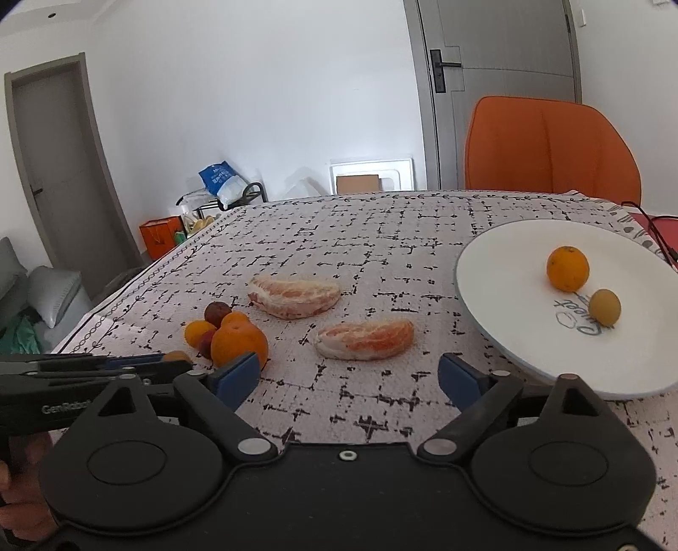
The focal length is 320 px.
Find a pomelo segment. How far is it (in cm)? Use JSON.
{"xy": [365, 334], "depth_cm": 19.7}
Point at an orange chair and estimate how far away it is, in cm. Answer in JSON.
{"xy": [551, 148], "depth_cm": 58.4}
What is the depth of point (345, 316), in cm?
24.6
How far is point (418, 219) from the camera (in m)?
0.374
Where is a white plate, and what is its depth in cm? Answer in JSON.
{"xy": [508, 271], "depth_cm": 23.2}
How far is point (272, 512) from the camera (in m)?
0.039
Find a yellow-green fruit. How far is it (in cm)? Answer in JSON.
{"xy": [605, 307], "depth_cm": 16.7}
